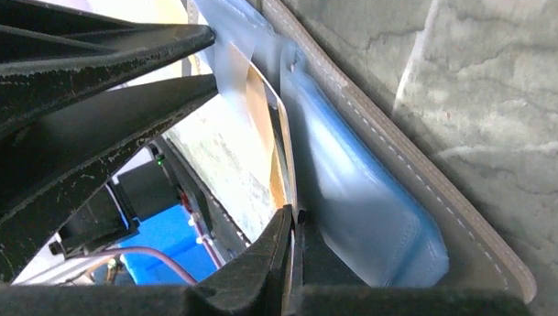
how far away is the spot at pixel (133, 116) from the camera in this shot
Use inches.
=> 6.1 in
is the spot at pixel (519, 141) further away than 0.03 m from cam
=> Yes
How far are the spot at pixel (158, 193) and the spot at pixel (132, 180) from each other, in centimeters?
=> 3.2 cm
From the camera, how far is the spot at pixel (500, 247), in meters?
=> 0.075 m
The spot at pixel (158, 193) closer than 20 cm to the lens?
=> No
